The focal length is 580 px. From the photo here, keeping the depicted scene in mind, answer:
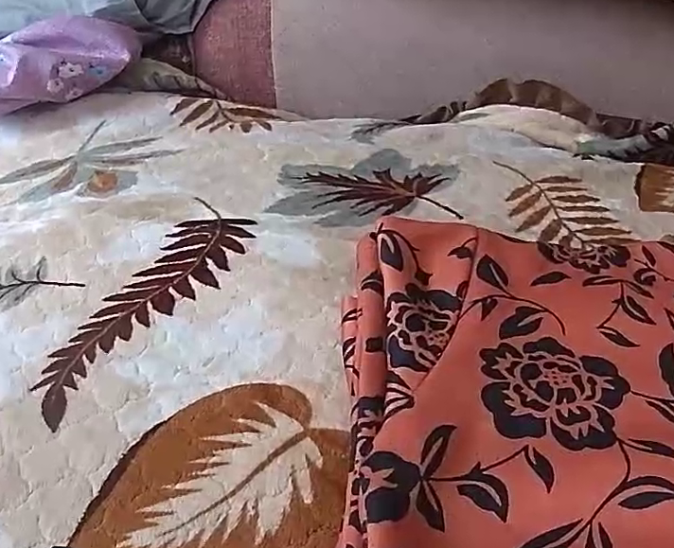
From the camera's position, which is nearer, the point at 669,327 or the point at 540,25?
the point at 669,327

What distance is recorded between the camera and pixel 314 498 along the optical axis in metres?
0.255

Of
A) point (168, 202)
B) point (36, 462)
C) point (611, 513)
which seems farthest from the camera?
point (168, 202)

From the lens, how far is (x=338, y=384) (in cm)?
31.2

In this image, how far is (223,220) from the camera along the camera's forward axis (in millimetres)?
434

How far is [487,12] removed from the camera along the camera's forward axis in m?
0.583

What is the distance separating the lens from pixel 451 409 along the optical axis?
0.775ft

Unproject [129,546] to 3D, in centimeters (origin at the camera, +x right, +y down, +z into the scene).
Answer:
(-9.4, 12.0, 22.8)

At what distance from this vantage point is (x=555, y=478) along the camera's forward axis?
21.7 cm

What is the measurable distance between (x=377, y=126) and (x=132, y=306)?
33.6cm

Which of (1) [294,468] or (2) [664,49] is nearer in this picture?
(1) [294,468]

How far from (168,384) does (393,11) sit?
475 millimetres

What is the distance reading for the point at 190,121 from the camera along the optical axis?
0.581 metres

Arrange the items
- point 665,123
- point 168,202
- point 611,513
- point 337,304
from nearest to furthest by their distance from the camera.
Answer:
point 611,513 < point 337,304 < point 168,202 < point 665,123

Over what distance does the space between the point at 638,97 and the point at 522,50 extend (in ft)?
0.487

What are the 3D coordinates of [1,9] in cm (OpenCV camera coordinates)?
(-39.5, -34.8, 57.6)

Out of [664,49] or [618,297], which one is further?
[664,49]

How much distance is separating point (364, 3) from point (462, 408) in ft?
1.642

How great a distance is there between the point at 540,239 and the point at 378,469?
289 mm

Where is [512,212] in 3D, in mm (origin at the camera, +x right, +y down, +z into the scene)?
(143, -54, 462)

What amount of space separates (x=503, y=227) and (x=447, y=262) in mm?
143

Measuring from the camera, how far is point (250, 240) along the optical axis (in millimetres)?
411

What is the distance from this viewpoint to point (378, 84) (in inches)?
24.30
